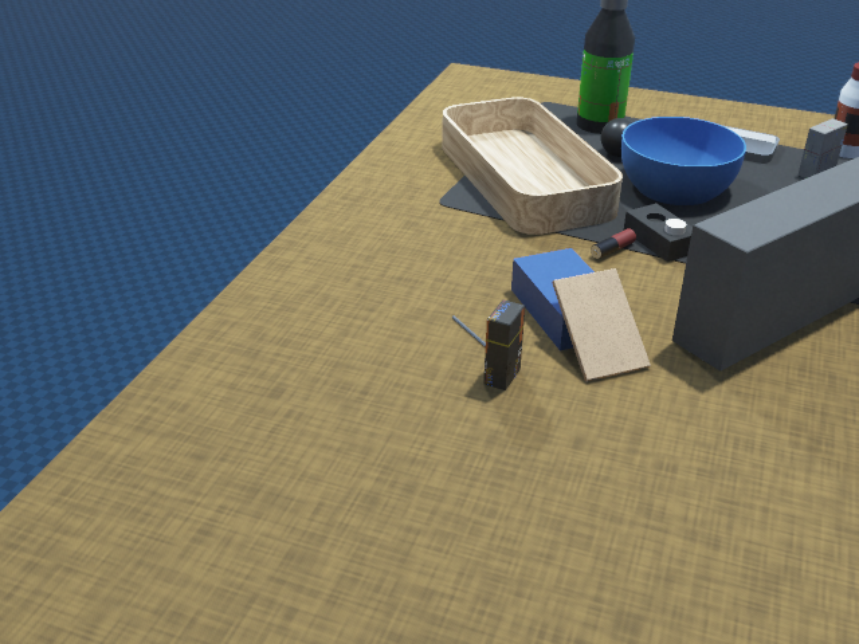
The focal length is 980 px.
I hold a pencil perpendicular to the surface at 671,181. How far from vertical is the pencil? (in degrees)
about 79 deg
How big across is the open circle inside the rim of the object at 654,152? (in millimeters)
about 122 mm
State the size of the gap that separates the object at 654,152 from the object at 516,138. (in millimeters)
about 23 mm
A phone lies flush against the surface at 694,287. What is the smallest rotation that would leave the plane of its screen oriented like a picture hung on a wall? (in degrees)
about 0 deg
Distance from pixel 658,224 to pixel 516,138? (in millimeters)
about 265 mm
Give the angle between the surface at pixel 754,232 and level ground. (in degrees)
about 0 deg
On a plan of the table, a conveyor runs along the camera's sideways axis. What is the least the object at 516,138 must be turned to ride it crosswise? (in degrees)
about 20 deg
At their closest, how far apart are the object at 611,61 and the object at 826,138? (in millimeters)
about 211 mm
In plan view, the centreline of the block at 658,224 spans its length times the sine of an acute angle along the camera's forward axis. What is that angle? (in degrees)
about 62 deg
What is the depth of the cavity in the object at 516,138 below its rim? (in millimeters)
about 39 mm
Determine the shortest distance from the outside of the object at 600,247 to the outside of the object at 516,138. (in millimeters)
about 35 mm
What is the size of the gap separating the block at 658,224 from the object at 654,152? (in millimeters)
about 29 mm
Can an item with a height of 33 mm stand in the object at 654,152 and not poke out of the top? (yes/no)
yes
